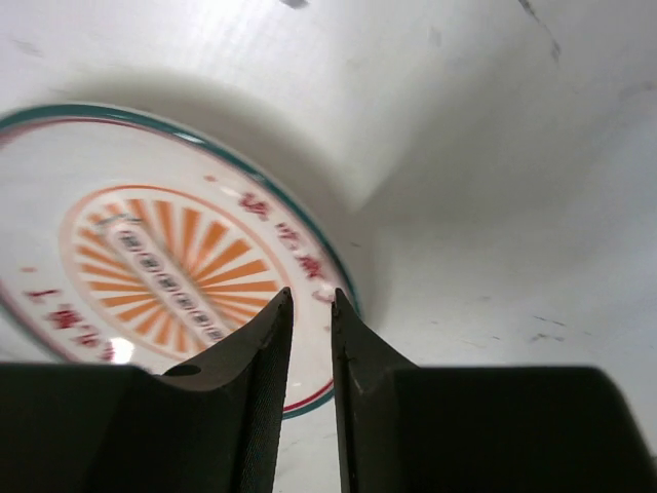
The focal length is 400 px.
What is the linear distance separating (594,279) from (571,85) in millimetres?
86

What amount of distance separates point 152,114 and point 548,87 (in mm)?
144

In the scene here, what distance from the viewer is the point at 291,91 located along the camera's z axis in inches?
5.65

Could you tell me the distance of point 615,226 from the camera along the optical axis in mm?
154

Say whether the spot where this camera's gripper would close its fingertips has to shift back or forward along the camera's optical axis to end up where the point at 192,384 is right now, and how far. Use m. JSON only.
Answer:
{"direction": "back", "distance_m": 0.085}

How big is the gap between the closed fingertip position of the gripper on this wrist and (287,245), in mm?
32

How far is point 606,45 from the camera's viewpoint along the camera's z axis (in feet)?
0.391

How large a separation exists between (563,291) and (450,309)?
5.0 centimetres

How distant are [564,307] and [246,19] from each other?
17.6 cm

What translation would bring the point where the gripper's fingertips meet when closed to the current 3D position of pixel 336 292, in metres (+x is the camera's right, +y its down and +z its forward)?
(0.009, -0.001, 0.008)

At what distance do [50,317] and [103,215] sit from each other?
0.090 m

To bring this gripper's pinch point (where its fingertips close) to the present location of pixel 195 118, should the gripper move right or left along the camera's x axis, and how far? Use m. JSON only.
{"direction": "left", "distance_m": 0.046}

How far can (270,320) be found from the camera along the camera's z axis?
12.1cm

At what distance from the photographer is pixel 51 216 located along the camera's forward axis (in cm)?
19.6

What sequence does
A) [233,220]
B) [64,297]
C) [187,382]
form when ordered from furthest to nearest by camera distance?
1. [64,297]
2. [233,220]
3. [187,382]

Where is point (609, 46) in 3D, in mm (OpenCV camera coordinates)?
(84, -62, 119)

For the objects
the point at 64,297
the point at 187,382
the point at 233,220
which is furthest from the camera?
the point at 64,297

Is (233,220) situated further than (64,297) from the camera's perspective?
No

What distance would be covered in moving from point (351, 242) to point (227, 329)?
93 millimetres

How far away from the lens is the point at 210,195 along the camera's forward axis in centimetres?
16.8

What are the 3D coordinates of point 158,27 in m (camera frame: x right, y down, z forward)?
(-0.059, -0.078, 0.137)

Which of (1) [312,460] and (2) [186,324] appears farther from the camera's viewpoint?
(1) [312,460]

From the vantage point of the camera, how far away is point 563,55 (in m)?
0.123

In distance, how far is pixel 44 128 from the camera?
0.512 ft

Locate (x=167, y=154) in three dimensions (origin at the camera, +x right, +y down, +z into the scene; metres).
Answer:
(-0.064, -0.039, 0.160)

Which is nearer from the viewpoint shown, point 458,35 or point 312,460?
point 458,35

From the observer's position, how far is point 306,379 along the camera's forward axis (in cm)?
22.2
